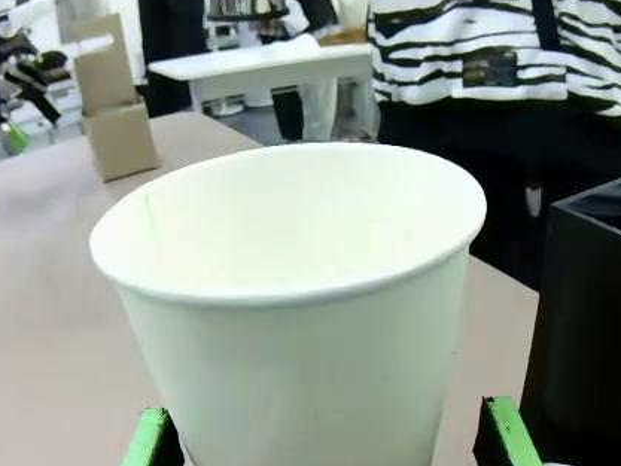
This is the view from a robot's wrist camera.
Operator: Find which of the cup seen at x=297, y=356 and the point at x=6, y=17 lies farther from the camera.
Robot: Comparing the point at x=6, y=17 and the cup seen at x=297, y=356, the more distant object is the point at x=6, y=17.
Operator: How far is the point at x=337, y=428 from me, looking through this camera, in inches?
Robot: The camera sees the point at x=337, y=428 at a depth of 3.8 in.
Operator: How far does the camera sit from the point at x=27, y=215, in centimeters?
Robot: Looking through the camera, the point at x=27, y=215 is about 63.1 cm away.
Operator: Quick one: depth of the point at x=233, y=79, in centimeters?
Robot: The camera is separated from the point at x=233, y=79 by 179.7 cm.
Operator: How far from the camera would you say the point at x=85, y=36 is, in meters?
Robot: Along the camera's viewing axis, the point at x=85, y=36 is 0.698 m out.
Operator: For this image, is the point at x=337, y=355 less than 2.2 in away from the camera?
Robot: No.
